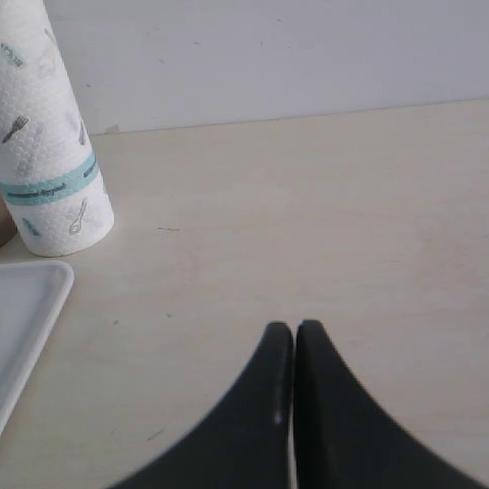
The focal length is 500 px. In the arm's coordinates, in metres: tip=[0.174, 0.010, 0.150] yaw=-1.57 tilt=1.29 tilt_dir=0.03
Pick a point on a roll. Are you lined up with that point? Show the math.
Roll: at (45, 143)
Where the gripper would land if it went straight down: below the image
Offset right in the image ≈ -0.204 m
Offset up in the image ≈ 0.283 m
Image right, in the arm's axes = (cos(yaw), sin(yaw)) = (cos(-1.57), sin(-1.57)) = (0.001, -1.000)
Image up, in the arm's axes = (-sin(yaw), cos(yaw)) = (1.000, 0.001)
Move = offset right × image right + offset up × image up = -0.204 × (0.001, -1.000) + 0.283 × (1.000, 0.001) = (0.283, 0.204) m
Target = tip + move = (0.174, 0.010) + (0.283, 0.204) = (0.457, 0.214) m
Distance to move = √(0.283² + 0.204²) = 0.349 m
Lined up (within 0.02 m)? 0.349 ≥ 0.02, so no
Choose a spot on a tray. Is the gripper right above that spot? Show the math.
Tray: at (4, 337)
Where the gripper would land if it went straight down: below the image
Offset right in the image ≈ -0.234 m
Offset up in the image ≈ 0.176 m
Image right, in the arm's axes = (cos(yaw), sin(yaw)) = (cos(-1.57), sin(-1.57)) = (0.001, -1.000)
Image up, in the arm's axes = (-sin(yaw), cos(yaw)) = (1.000, 0.001)
Move = offset right × image right + offset up × image up = -0.234 × (0.001, -1.000) + 0.176 × (1.000, 0.001) = (0.176, 0.234) m
Target = tip + move = (0.174, 0.010) + (0.176, 0.234) = (0.350, 0.244) m
Distance to move = √(0.176² + 0.234²) = 0.293 m
Lined up (within 0.02 m)? 0.293 ≥ 0.02, so no
